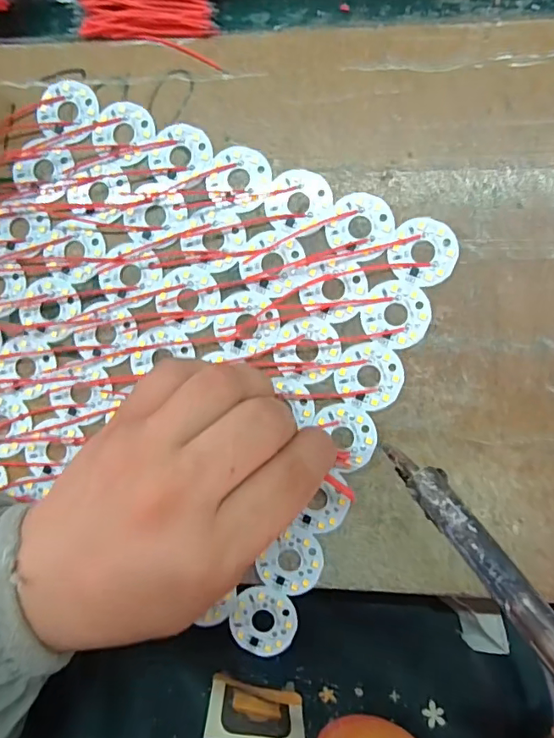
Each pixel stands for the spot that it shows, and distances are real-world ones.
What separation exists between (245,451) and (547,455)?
0.14 metres

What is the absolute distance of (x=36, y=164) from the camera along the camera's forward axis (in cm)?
24.9

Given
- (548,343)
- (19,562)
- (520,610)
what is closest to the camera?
(520,610)

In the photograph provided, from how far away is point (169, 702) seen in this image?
212 millimetres

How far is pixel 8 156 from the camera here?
249 mm

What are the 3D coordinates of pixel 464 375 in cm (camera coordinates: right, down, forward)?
(8.5, 0.3, 22.7)

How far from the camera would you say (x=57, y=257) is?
0.804 feet

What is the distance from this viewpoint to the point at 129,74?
0.803ft

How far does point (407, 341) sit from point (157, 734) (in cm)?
19.3

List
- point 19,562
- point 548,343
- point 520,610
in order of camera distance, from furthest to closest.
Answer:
point 548,343 → point 19,562 → point 520,610

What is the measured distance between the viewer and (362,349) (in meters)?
0.23

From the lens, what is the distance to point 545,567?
0.730 feet

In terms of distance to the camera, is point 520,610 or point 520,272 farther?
point 520,272

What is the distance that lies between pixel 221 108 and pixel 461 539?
215mm

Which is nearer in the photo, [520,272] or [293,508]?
[293,508]

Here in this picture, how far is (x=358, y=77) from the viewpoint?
0.762 feet

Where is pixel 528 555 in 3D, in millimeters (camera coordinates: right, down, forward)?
(112, 83, 223)

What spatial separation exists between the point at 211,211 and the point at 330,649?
0.23 metres

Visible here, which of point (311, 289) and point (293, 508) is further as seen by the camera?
point (311, 289)

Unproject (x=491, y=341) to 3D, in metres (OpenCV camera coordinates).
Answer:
(0.097, -0.012, 0.226)

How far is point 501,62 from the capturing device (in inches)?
8.91

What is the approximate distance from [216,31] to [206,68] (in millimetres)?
18

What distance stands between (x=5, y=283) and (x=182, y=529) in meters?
0.16
